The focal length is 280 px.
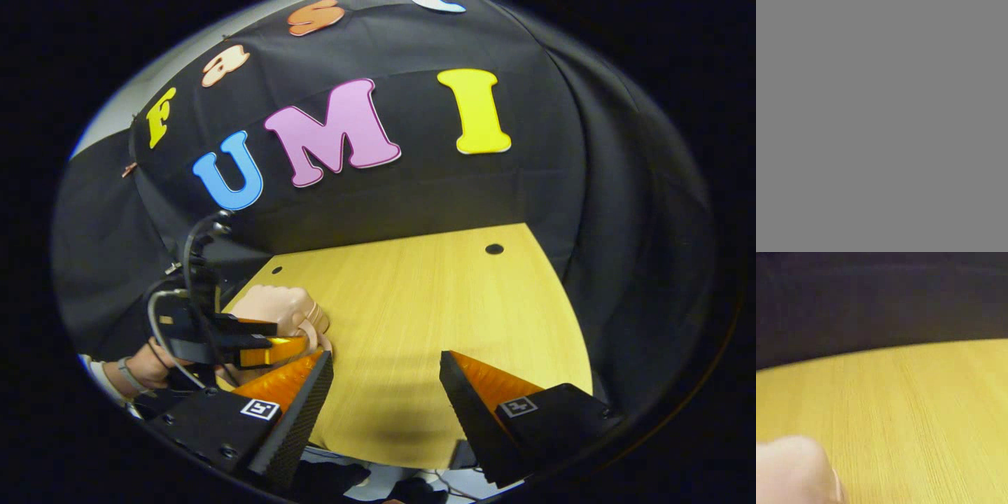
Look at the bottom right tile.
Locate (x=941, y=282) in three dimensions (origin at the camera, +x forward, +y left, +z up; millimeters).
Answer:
(489, -101, 208)

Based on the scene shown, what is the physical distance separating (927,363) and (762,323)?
0.335 metres

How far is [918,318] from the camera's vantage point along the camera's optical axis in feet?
1.775

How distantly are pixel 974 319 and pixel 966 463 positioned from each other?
0.353 meters

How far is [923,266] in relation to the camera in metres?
0.463

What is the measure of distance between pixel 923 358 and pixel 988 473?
30.8 centimetres

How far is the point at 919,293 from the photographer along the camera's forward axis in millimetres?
501

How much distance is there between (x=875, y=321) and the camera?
537 millimetres

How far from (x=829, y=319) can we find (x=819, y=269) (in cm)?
11.7

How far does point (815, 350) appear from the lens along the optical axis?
0.568 metres

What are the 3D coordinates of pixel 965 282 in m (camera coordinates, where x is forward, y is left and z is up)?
(0.493, -0.148, 0.216)

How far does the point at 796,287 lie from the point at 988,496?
1.580 feet

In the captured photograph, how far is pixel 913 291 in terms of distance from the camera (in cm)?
49.7

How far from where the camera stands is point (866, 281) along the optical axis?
47.2 centimetres

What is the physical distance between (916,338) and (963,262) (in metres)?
0.204

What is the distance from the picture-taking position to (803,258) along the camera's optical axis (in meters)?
0.417

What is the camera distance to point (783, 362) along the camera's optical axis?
573 mm

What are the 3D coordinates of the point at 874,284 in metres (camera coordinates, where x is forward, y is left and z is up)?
(0.478, 0.019, 0.193)
